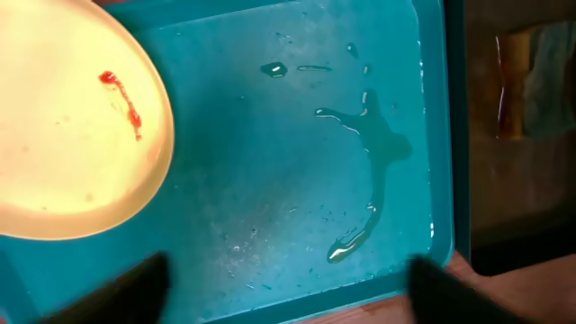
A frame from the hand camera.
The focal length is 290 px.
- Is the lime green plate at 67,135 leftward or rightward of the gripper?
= left
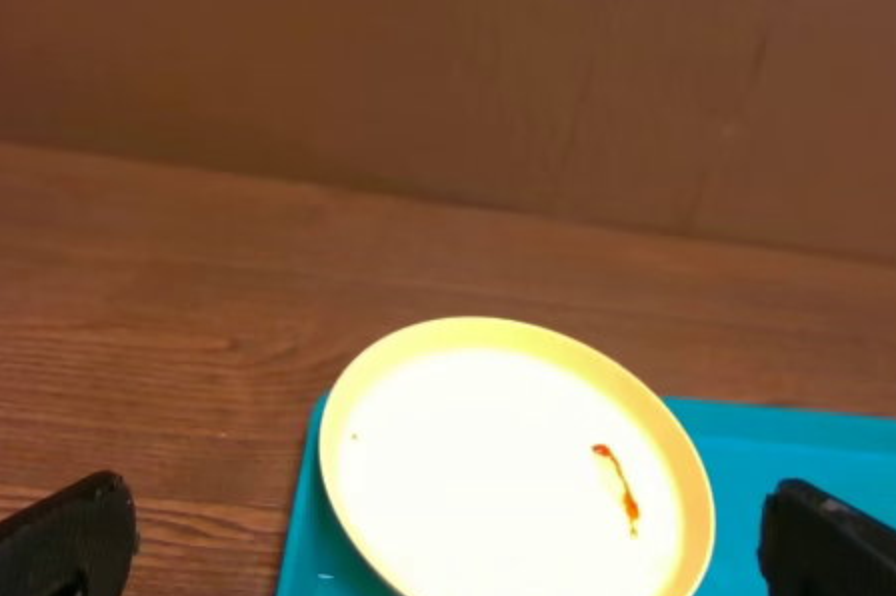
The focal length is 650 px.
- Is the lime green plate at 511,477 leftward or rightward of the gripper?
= right
